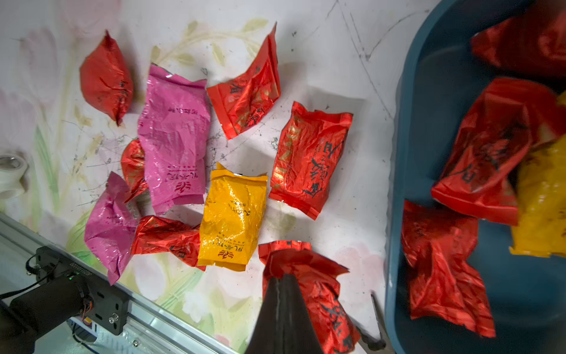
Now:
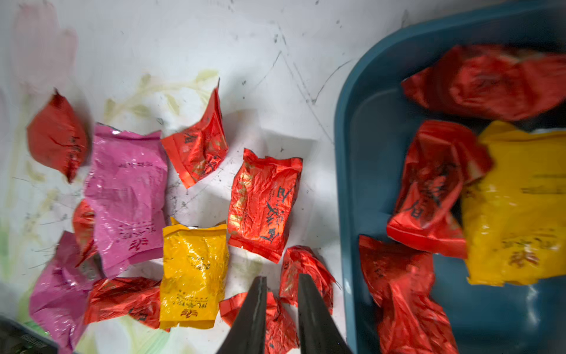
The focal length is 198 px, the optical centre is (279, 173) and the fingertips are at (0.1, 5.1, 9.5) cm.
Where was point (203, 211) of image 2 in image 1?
[241, 165]
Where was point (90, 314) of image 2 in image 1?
[136, 246]
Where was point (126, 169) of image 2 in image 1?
[175, 113]
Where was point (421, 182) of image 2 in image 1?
[477, 145]
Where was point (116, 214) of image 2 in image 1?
[165, 155]
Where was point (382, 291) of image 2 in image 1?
[419, 250]
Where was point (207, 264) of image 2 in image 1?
[247, 211]
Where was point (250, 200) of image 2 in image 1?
[295, 154]
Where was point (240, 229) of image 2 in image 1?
[284, 182]
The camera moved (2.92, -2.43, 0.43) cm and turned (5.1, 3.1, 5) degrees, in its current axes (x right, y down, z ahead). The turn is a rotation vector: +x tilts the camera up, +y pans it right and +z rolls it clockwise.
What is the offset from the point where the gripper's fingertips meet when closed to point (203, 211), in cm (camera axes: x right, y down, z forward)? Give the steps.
Match in image 1: (241, 165)
Lens distortion: small
With the camera's turn undone = (241, 165) rotated by (-5.1, -3.1, -5) degrees = (230, 186)
Shift in x = 230 − 203 = 27 px
Pixels from centre = 230 − 279 = -49 px
Depth = (focal length × move right − pixels from centre × move ahead) / shift = (198 × 2.92 − (-49) × 0.43) / 27 = (578.16 − (-21.07)) / 27 = 599.23 / 27 = 22.2 cm
Right of the camera ≈ -8.6 cm
Down from the camera ≈ 4.0 cm
Offset = (right, down, depth) − fingertips = (-8.6, 4.0, 22.2) − (0.1, 5.1, 9.5) = (-8.7, -1.1, 12.7) cm
Between the fingers? no
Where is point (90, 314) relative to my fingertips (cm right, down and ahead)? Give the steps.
Match in image 1: (136, 246)
Lens distortion: small
With the camera's turn undone = (136, 246) rotated by (-5.1, -3.1, -5) degrees = (121, 284)
Shift in x = 121 − 90 = 31 px
Pixels from centre = 121 − 279 = -158 px
Depth = (focal length × move right − pixels from centre × move ahead) / shift = (198 × 2.92 − (-158) × 0.43) / 31 = (578.16 − (-67.94)) / 31 = 646.1 / 31 = 20.8 cm
Right of the camera ≈ -20.0 cm
Down from the camera ≈ 13.9 cm
Offset = (right, down, depth) − fingertips = (-20.0, 13.9, 20.8) − (0.1, 5.1, 9.5) = (-20.1, 8.8, 11.3) cm
Between the fingers? no
